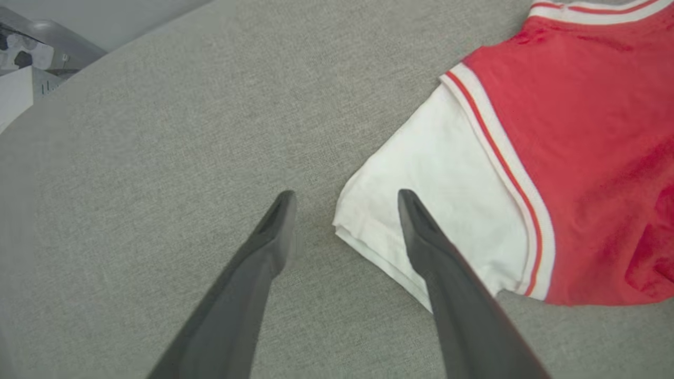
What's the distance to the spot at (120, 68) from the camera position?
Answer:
8.1in
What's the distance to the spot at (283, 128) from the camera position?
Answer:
7.0in
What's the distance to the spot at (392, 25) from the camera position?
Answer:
7.2in
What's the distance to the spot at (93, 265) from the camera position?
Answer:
7.2in
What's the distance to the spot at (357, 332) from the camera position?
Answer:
6.6in
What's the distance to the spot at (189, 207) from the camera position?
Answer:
7.0in
